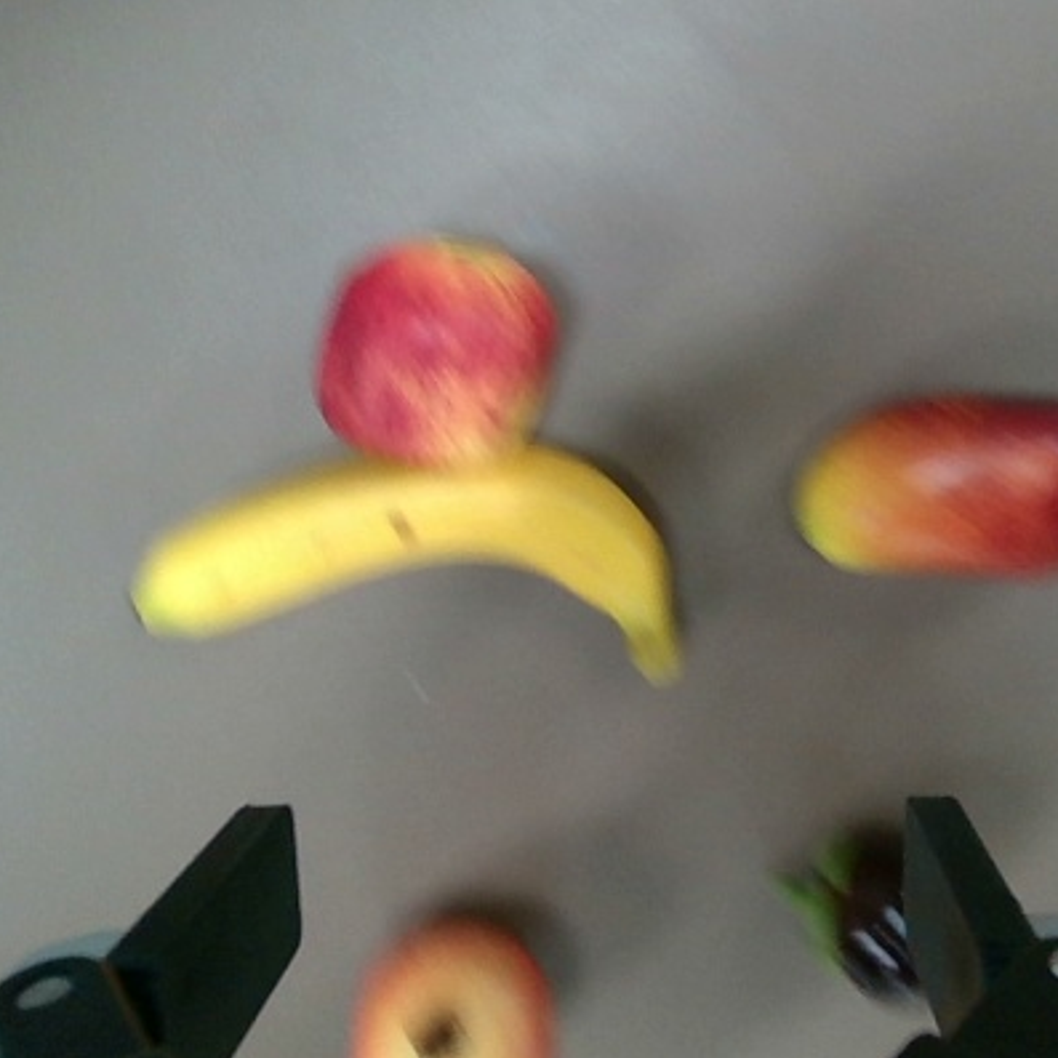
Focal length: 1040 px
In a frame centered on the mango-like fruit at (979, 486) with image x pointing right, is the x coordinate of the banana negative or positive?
negative

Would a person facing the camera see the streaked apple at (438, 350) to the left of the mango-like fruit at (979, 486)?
no

